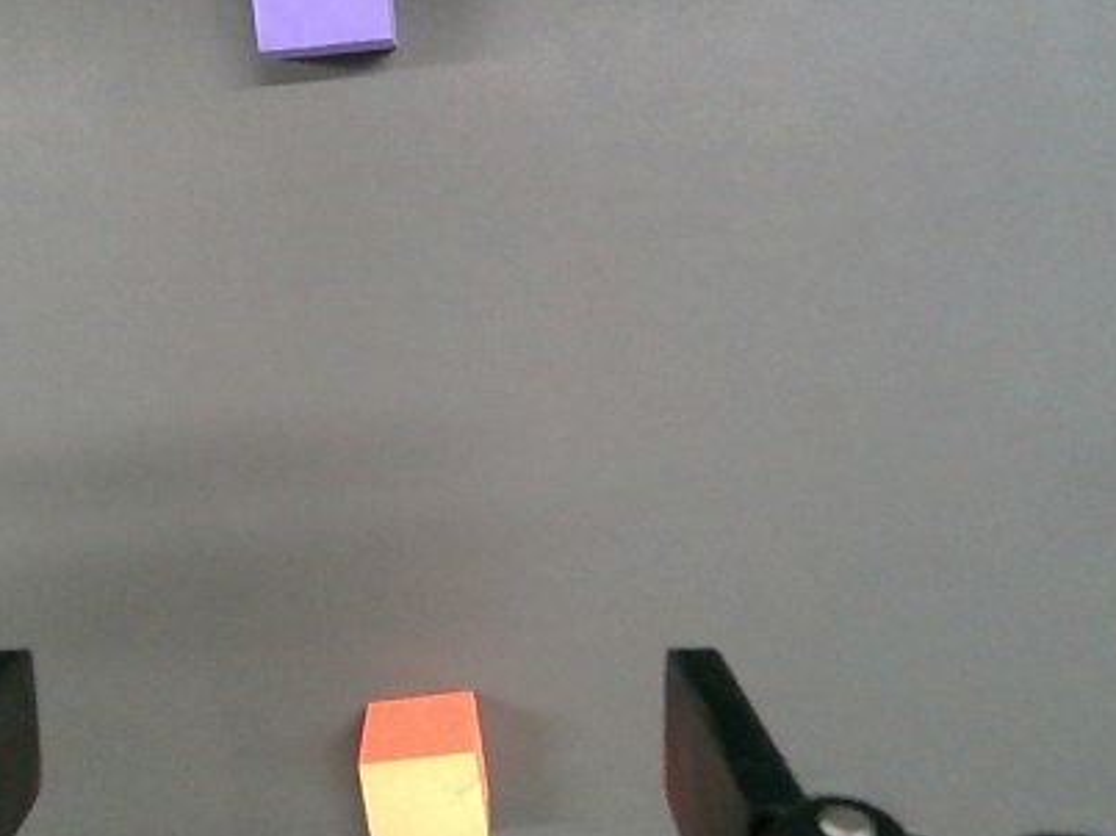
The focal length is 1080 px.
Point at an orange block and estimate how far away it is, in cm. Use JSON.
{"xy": [422, 762], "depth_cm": 54.1}
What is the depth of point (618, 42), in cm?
53.7
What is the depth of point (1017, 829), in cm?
59.4
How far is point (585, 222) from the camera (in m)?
0.552
